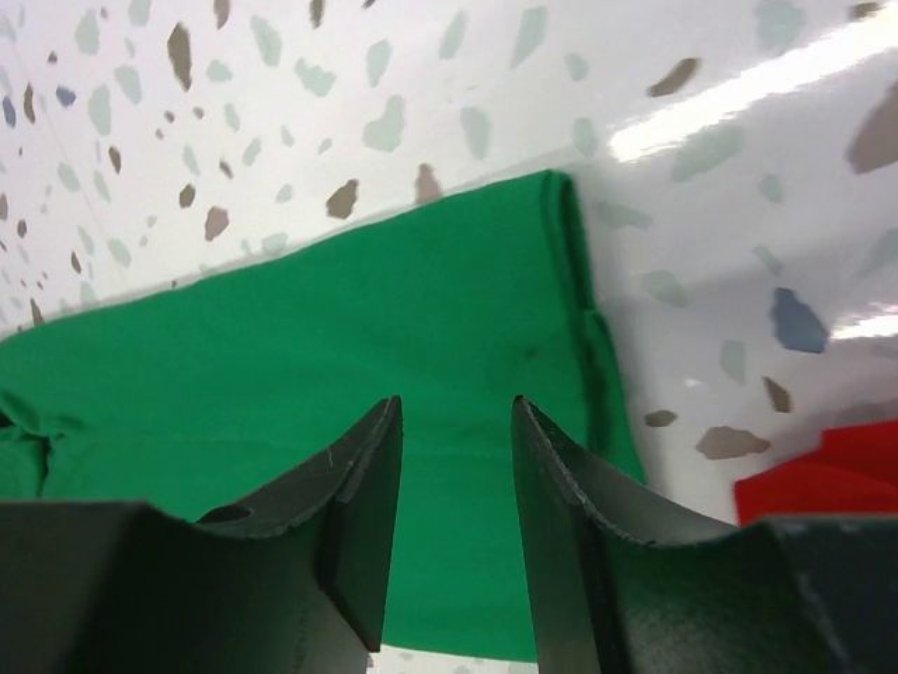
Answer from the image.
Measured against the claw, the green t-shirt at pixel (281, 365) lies left.
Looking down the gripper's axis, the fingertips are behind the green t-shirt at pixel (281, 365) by 7.0 centimetres.
